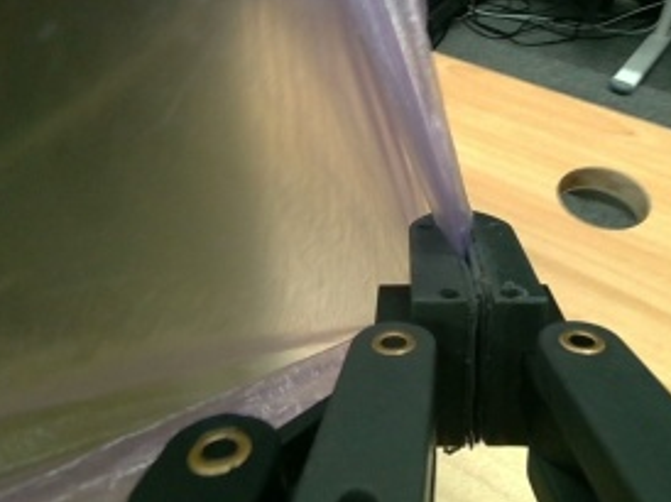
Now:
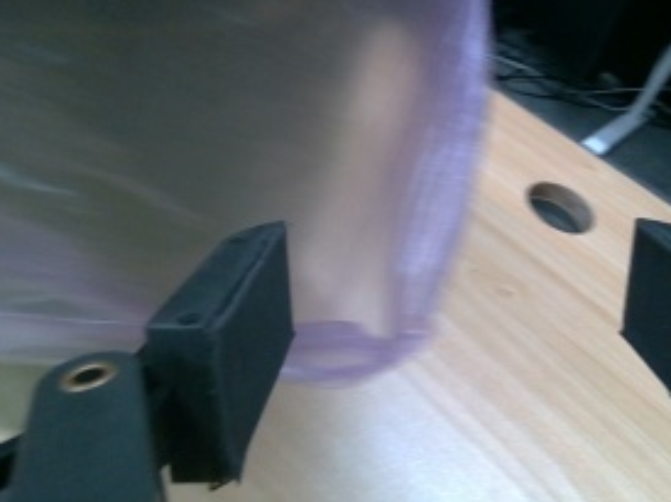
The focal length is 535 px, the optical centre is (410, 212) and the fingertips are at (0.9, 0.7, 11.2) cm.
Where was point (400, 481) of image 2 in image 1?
out of view
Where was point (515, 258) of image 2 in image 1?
[562, 283]
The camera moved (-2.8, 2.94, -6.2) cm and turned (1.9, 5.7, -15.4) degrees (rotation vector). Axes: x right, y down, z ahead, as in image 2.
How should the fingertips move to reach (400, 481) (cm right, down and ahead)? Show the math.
In image 1: out of view, so can't triangulate
Depth ≈ 21.0 cm
Right of the camera = (x - centre x) × depth / focal length = (400 - 410) × 21.0 / 535 = -0.4 cm
Down from the camera = (y - centre y) × depth / focal length = (481 - 212) × 21.0 / 535 = 10.6 cm
From the fingertips = (right, down, depth) - fingertips = (-0.4, 10.6, 21.0) - (0.9, 0.7, 11.2) = (-1.3, 9.9, 9.8) cm
Would closing now pinch that exact spot? no
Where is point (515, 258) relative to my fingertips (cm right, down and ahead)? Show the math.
In image 1: (562, 283)
Lens distortion: small
Corrected for the turn = (562, 283) rotated by (-1.9, -5.7, 15.4) degrees = (481, 330)
Parallax in y = 330 - 258 = 72 px
Pixels from centre = 330 - 212 = 118 px
Depth = (focal length × move down - pixels from centre × move ahead) / parallax = (535 × 2.94 - 118 × (-6.2)) / 72 = (1572.9 - (-731.6)) / 72 = 2304.5 / 72 = 32.0 cm
Right of the camera = (x - centre x) × depth / focal length = (515 - 410) × 32.0 / 535 = 6.3 cm
Down from the camera = (y - centre y) × depth / focal length = (258 - 212) × 32.0 / 535 = 2.8 cm
From the fingertips = (right, down, depth) - fingertips = (6.3, 2.8, 32.0) - (0.9, 0.7, 11.2) = (5.4, 2.1, 20.8) cm
Would closing now pinch that exact spot? no
